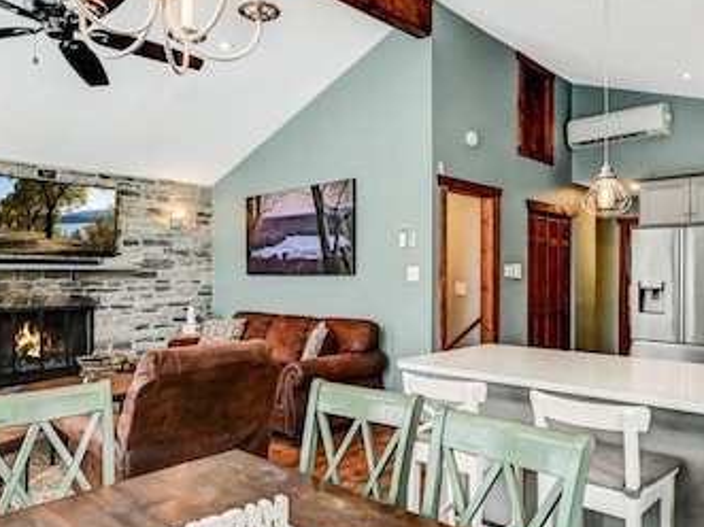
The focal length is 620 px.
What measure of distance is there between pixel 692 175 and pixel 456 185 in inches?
86.2

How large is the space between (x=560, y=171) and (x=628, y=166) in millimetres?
695

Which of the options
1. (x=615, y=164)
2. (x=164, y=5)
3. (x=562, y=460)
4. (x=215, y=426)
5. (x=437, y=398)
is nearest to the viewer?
(x=562, y=460)

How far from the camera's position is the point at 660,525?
2.24 m

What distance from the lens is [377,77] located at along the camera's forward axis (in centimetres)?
542

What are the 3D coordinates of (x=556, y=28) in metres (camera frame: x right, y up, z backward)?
(1.60, 1.84, -4.78)

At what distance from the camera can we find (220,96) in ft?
19.5

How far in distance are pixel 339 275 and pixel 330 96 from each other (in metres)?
1.70

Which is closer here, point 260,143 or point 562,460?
point 562,460

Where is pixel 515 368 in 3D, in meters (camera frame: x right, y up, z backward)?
(0.74, -0.47, -2.76)

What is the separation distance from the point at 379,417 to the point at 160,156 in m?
5.50

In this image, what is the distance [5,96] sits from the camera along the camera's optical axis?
5275mm

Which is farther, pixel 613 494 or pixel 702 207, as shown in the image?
pixel 702 207

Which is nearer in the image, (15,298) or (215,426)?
(215,426)

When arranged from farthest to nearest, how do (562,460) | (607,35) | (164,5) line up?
1. (607,35)
2. (164,5)
3. (562,460)

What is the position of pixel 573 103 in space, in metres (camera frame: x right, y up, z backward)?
(2.47, 1.79, -6.80)

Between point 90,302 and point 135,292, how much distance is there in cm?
53

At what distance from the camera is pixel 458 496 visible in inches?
67.2

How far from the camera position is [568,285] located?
22.2 ft

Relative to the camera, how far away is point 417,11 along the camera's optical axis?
477 centimetres

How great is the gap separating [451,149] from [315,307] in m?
2.04

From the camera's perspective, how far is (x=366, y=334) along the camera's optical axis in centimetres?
521

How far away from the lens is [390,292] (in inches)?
209
